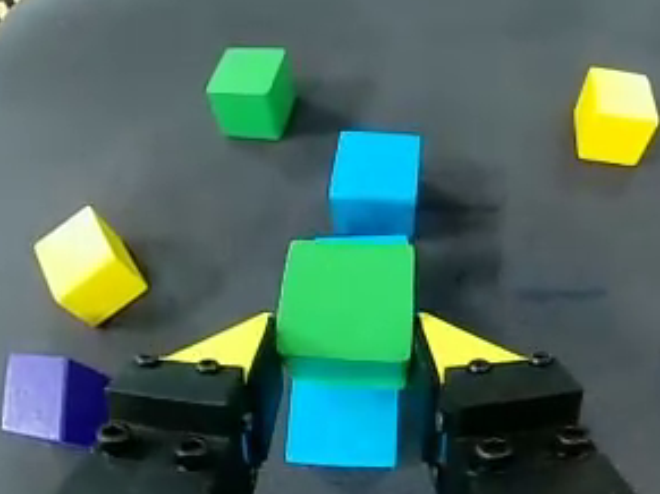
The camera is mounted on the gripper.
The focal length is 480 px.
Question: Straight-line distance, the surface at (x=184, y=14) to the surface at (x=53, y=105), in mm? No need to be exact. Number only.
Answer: 104

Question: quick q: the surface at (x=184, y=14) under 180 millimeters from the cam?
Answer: No.

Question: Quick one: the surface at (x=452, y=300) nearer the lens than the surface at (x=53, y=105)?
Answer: Yes.

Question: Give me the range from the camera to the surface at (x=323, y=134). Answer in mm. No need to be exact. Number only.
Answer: 214

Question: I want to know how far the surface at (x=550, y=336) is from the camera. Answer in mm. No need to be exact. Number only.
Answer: 159

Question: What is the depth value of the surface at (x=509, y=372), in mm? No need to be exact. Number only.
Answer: 82

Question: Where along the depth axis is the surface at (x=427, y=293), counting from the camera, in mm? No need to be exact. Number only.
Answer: 174

